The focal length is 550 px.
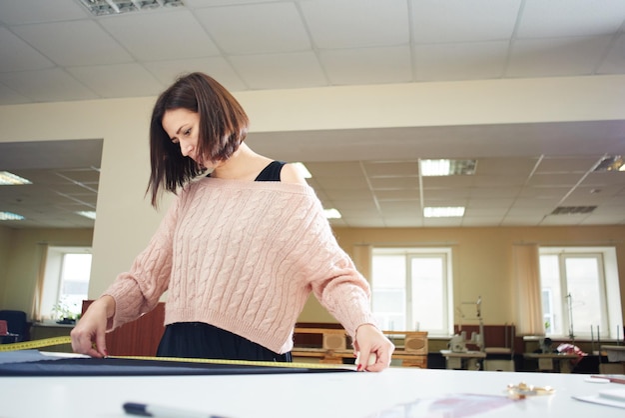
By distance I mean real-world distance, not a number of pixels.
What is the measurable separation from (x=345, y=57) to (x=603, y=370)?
7.84 meters

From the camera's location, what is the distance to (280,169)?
1.33 m

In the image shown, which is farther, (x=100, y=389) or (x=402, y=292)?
(x=402, y=292)

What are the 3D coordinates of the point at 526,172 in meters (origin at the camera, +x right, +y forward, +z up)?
(2.76, 7.07, 0.47)

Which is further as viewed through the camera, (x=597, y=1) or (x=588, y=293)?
(x=588, y=293)

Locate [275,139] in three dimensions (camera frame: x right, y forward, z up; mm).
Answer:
(-328, 4816, 609)

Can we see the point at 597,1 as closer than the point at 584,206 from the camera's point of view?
Yes

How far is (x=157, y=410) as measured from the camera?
540mm

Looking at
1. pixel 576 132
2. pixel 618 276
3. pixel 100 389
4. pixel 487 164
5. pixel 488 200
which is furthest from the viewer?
pixel 618 276

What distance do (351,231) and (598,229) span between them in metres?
4.75

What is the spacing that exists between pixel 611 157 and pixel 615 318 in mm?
5278

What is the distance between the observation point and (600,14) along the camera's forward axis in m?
3.47

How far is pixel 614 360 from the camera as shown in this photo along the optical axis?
23.1 ft

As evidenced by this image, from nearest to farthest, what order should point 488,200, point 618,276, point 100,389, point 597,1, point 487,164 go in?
1. point 100,389
2. point 597,1
3. point 487,164
4. point 488,200
5. point 618,276

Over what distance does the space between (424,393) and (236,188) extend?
0.74 meters

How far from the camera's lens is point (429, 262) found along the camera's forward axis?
11531mm

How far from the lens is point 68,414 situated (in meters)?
0.54

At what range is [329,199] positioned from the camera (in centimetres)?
871

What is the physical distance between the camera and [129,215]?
15.7 feet

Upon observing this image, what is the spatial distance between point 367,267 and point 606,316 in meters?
4.69

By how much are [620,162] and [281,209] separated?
21.8ft

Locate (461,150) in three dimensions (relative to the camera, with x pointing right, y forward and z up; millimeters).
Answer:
(1335, 4910, 522)

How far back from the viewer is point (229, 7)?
3.52m
